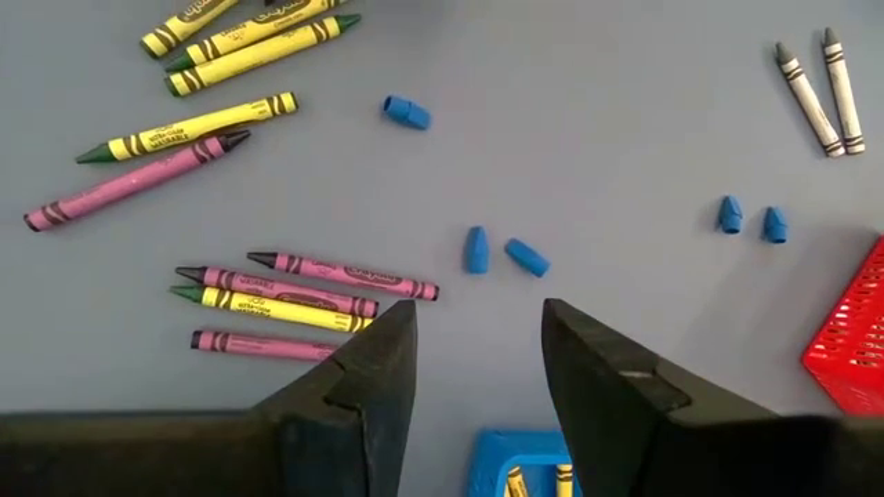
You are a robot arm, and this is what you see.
[request] Fill the blank with right or left so the sentence is correct for the camera view: 'The gripper is not to the ___ of the yellow crayon @ x=185, y=22.'
[reply] Left
[request] If a printed copy of the photo were rotated by 180 degrees once, where would the yellow crayon @ x=185, y=22 be, right or left?
[reply] Right
